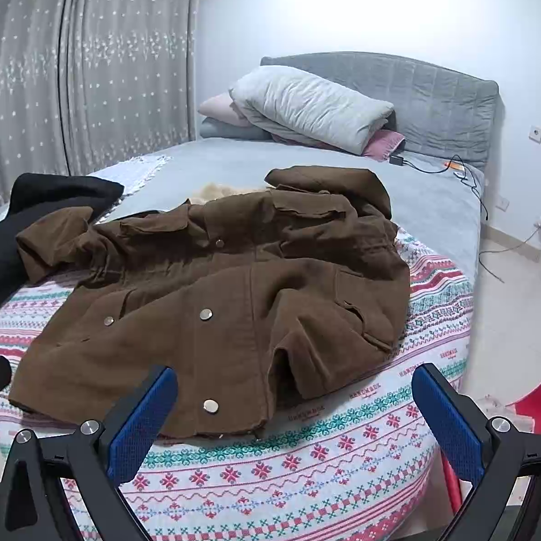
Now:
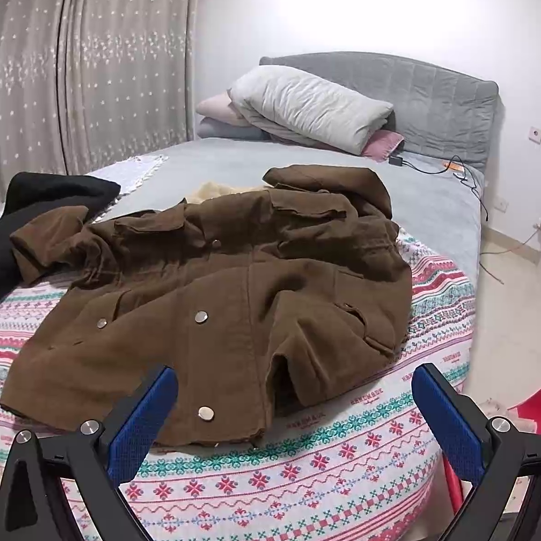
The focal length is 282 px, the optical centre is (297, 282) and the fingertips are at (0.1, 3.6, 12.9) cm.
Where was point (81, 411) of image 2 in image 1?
[88, 405]
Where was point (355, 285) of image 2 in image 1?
[355, 284]
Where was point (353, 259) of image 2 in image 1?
[353, 259]
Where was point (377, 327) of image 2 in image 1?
[375, 324]
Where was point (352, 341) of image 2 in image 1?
[351, 338]
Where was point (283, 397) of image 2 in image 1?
[285, 391]
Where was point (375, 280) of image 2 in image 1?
[373, 278]
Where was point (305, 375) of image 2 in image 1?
[305, 369]
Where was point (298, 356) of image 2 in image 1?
[298, 351]
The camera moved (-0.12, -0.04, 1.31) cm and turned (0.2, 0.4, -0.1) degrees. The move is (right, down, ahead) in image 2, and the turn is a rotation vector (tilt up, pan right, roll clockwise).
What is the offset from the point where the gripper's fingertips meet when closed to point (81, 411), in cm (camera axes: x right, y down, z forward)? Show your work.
Match in image 1: (88, 405)
Lens distortion: too large to triangulate
Estimated depth ≈ 19.4 cm
Right of the camera ≈ -21.3 cm
Down from the camera ≈ 12.7 cm
Offset = (right, down, depth) - fingertips = (-21.3, 12.7, 19.4) - (0.1, 3.6, 12.9) = (-21.4, 9.1, 6.5) cm
If I closed now, would that point be between the fingertips? no
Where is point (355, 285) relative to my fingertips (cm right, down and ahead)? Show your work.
Match in image 1: (355, 284)
Lens distortion: small
Without the rotation = (355, 284) rotated by (-0.2, -0.4, 0.1) degrees = (353, 285)
Shift in x = 353 - 355 = -2 px, too small to triangulate
Estimated depth ≈ 35.2 cm
Right of the camera ≈ 7.4 cm
Down from the camera ≈ 0.4 cm
Offset = (right, down, depth) - fingertips = (7.4, 0.4, 35.2) - (0.1, 3.6, 12.9) = (7.3, -3.2, 22.3) cm
If I closed now, would that point be between the fingertips? no
